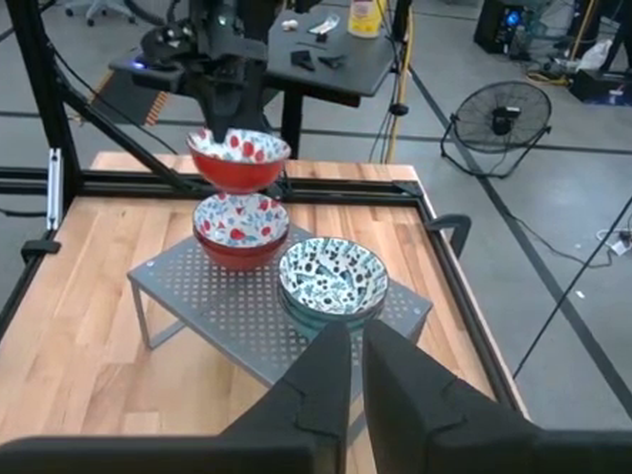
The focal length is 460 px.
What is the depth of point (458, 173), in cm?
284.9
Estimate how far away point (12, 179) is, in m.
0.917
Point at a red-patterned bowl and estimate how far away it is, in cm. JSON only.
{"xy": [240, 163], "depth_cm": 51.6}
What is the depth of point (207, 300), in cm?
55.8
